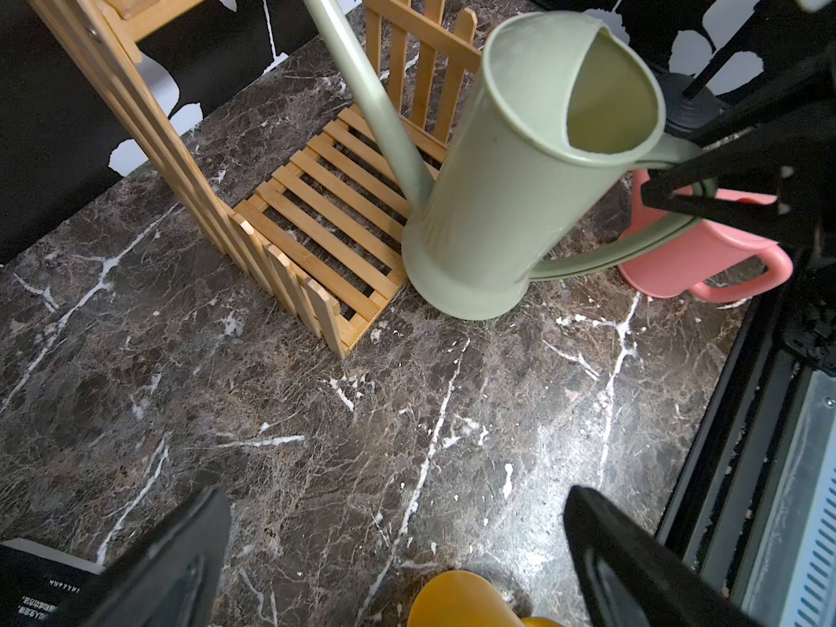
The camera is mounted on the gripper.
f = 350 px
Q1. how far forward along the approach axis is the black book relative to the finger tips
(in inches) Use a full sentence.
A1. To be level with the black book, the gripper must still advance 4.0 in.

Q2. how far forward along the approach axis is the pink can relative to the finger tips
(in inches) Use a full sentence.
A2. To be level with the pink can, the gripper must still advance 11.6 in.

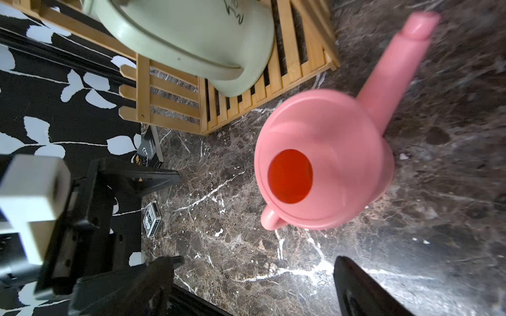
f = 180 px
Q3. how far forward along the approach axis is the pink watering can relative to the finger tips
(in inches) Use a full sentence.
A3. To be level with the pink watering can, the gripper must still advance 1.8 in.

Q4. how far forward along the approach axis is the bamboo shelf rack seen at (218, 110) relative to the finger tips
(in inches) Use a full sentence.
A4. To be level with the bamboo shelf rack, the gripper must still advance 12.4 in.

